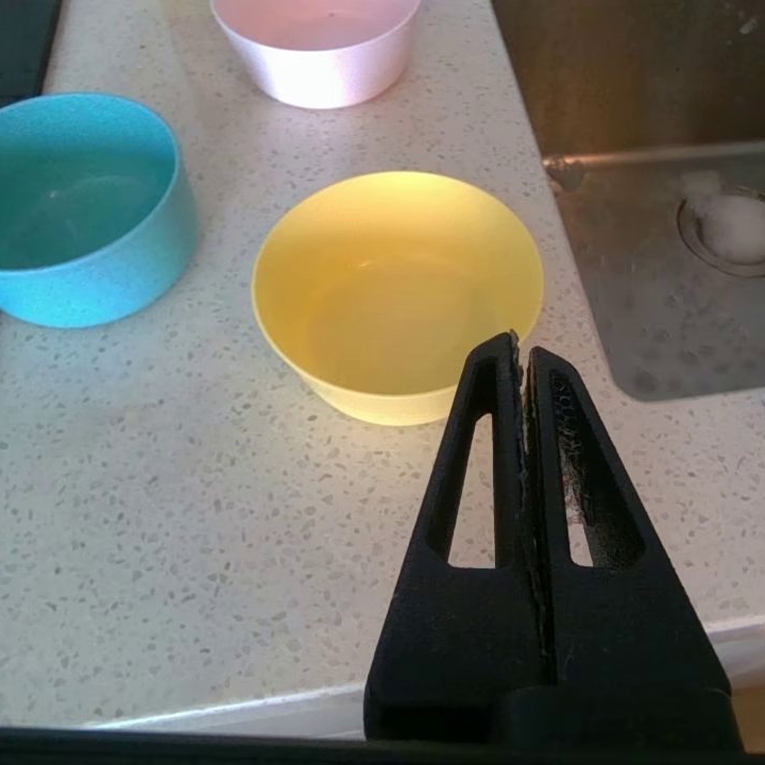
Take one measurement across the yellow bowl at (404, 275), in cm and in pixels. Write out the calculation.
True size ≈ 11.9 cm
Edge pixels: (304, 378), (486, 193)
Apparent size = √((486 - 304)² + (378 - 193)²) = 260 px
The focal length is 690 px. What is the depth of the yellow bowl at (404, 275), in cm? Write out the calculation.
Depth = focal length · true size / apparent size = 690 · 11.9 / 260 = 31.6 cm
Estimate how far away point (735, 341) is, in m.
0.570
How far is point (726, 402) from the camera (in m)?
0.310
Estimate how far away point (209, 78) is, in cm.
41.8
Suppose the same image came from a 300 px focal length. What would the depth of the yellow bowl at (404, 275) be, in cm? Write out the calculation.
Depth = focal length · true size / apparent size = 300 · 11.9 / 260 = 13.7 cm
